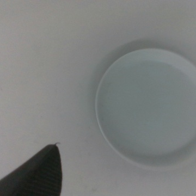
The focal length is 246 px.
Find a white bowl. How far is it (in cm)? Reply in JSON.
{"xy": [155, 106], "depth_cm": 38.5}
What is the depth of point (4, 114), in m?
0.34
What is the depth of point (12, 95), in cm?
34.6
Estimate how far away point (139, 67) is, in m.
0.40
